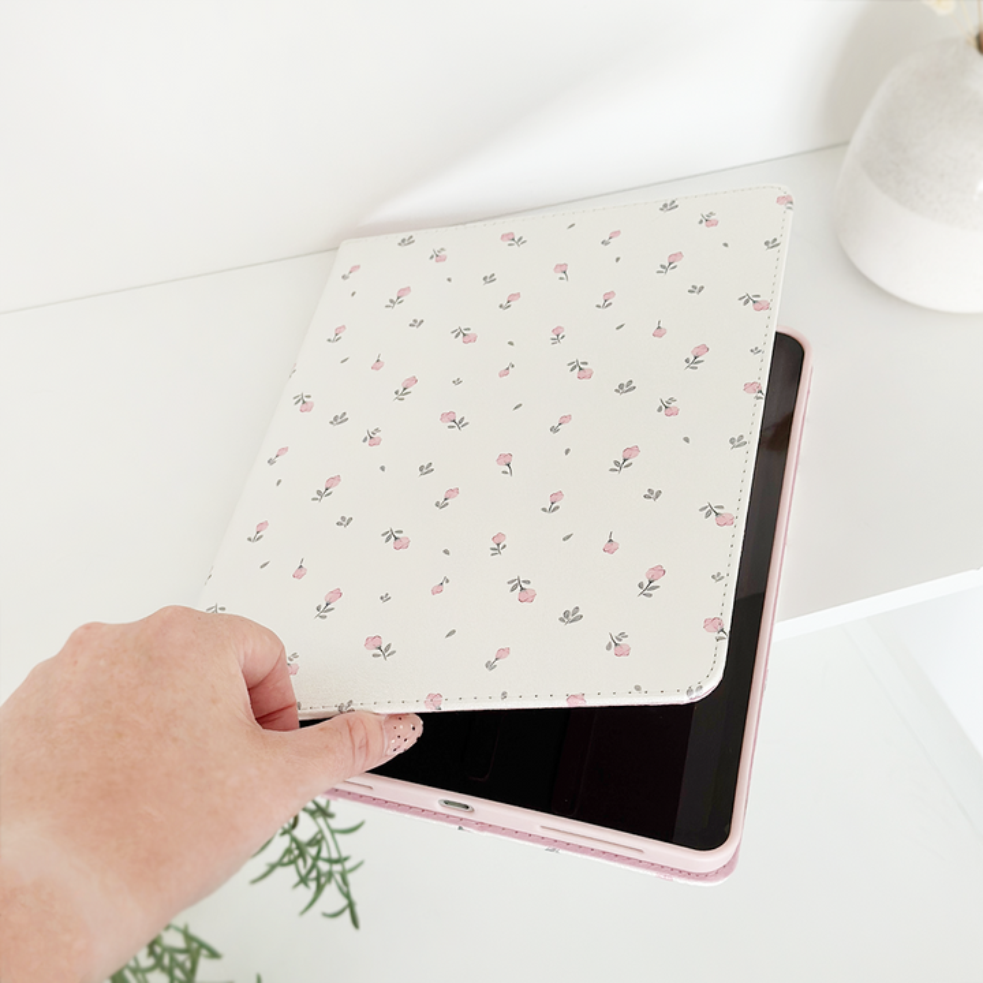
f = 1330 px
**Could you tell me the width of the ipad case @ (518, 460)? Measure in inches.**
approx. 8.8 in

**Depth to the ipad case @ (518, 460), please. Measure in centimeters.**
approx. 51.9 cm

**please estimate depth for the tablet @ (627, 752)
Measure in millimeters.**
approx. 508 mm

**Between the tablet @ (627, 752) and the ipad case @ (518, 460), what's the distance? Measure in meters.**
approx. 0.120 m

